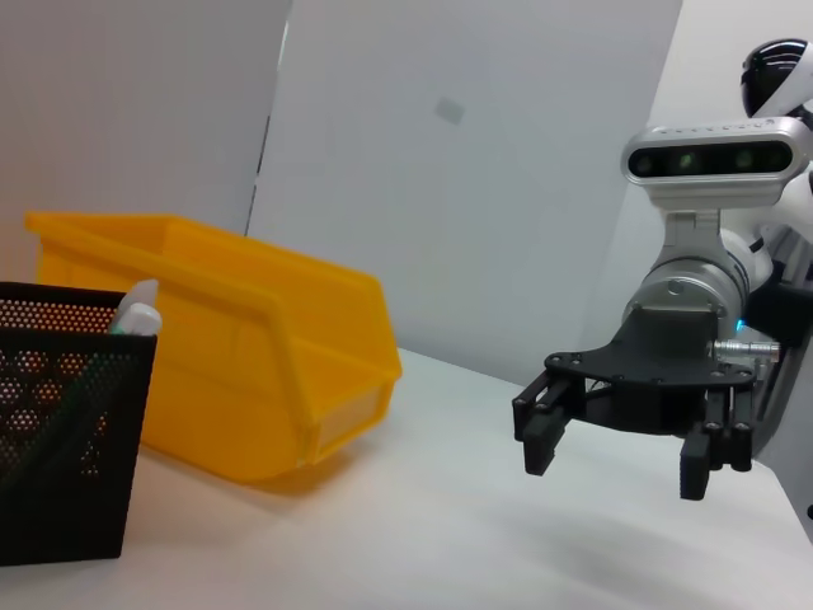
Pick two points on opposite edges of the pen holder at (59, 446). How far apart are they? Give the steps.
Actual span ~ 13.1 cm
Opposite edges: (80, 289), (80, 561)
Span in the image = 561 - 289 = 272 px
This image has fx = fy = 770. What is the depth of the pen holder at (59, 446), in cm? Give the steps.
Depth = focal length * actual span / span in the image = 770 * 13.1 / 272 = 37.1 cm
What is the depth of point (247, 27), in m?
0.774
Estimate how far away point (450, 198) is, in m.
0.856
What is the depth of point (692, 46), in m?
2.372
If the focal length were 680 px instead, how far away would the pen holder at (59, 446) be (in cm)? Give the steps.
Depth = focal length * actual span / span in the image = 680 * 13.1 / 272 = 32.8 cm
